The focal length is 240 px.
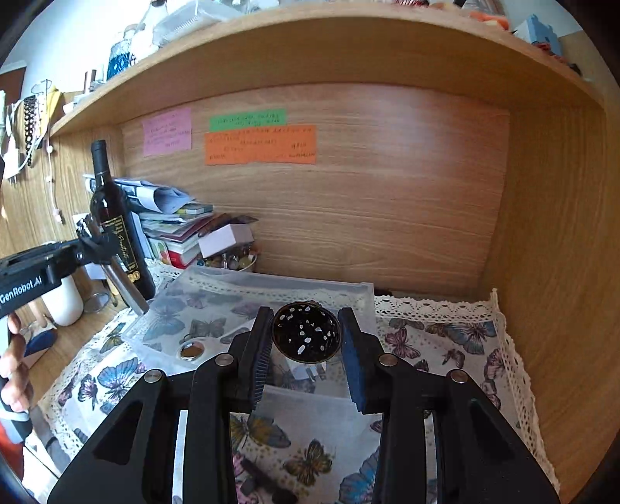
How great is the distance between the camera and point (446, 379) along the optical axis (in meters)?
0.062

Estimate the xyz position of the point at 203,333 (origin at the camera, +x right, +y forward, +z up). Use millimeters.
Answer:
(-140, 299, -105)

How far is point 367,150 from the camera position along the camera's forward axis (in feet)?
1.057

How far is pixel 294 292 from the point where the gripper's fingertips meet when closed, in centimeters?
23.0

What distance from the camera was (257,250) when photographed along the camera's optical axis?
16.47 inches

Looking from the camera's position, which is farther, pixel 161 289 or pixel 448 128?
pixel 161 289

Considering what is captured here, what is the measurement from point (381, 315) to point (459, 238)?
0.613ft

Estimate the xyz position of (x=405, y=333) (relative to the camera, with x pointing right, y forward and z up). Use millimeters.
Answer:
(140, 297, -106)

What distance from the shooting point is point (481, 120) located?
9.52 inches

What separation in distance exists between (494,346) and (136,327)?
52.8cm

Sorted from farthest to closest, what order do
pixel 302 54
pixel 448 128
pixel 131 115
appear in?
1. pixel 131 115
2. pixel 448 128
3. pixel 302 54

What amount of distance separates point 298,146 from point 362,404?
356mm

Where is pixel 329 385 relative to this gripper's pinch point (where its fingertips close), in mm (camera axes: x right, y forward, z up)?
(27, 105, -104)

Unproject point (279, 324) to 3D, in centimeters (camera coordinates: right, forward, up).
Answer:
(-1.1, 10.6, -3.1)

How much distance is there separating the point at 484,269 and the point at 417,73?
0.333 m

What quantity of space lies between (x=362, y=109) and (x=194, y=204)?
13.29 inches

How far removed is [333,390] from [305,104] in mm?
383

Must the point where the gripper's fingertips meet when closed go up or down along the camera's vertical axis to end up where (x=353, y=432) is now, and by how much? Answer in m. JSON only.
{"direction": "down", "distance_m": 0.132}

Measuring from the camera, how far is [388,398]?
6.3 centimetres

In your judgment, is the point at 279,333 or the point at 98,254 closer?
the point at 279,333

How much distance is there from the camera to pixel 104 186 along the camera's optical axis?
0.263 metres

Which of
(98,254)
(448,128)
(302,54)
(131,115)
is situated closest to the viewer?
(98,254)

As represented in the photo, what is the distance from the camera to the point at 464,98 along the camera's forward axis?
0.771ft

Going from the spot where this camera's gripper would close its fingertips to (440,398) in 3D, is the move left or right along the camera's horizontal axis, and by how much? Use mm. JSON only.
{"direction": "right", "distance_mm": 42}

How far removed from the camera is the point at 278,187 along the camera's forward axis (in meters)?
0.385

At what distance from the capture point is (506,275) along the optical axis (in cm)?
26.0
